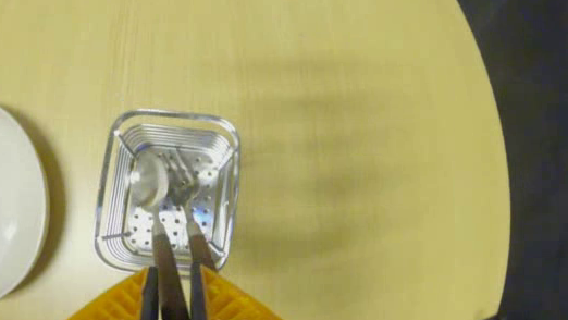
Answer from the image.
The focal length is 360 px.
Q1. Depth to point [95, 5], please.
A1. ~12.0 inches.

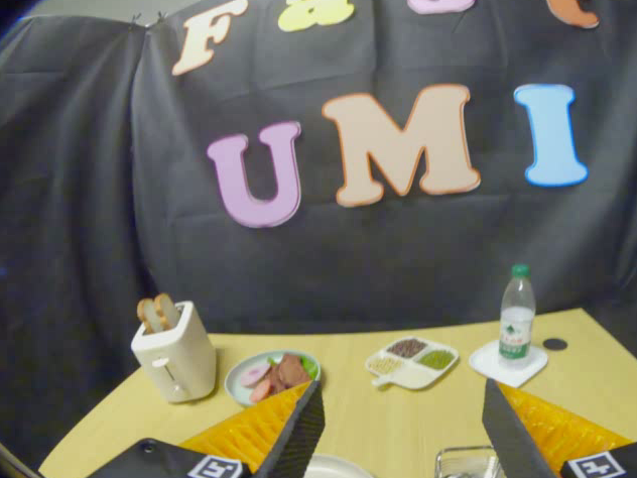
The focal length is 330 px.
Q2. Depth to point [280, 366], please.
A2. ~25.7 inches.

